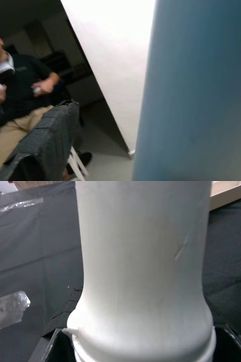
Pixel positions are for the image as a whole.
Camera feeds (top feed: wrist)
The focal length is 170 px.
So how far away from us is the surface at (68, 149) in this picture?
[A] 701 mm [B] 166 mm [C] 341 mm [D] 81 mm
D
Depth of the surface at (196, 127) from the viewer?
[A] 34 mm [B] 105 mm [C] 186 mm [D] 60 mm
D
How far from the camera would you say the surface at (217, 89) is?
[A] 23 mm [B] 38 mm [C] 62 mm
C
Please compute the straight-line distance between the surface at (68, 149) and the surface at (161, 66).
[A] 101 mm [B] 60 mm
B
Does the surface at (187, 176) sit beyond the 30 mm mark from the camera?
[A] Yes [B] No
A
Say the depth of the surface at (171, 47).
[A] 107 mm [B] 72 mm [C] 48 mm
B
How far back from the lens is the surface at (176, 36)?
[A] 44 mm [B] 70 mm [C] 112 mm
B
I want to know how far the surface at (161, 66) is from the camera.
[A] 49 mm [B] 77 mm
B
